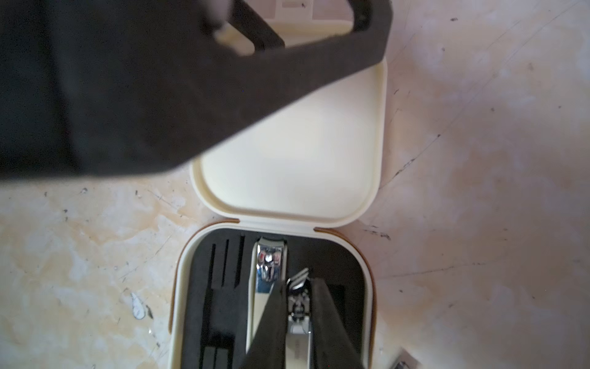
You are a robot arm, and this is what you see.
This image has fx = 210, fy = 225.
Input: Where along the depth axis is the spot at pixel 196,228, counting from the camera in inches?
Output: 5.3 in
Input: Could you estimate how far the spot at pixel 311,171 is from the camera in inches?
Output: 5.1 in
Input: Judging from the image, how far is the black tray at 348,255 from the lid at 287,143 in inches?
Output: 2.8 in
